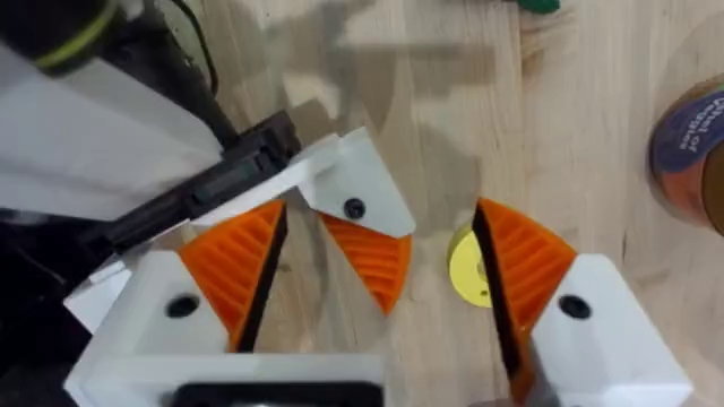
Q1. How much distance separates the camera from the orange ribbed wedge near (368, 259)?
A1. around 21.8 centimeters

Q2. How much distance separates the camera from the point at (25, 84)?
A2. around 9.5 centimeters

Q3. How much distance separates the camera from the point at (433, 296)?
A3. around 41.5 centimeters

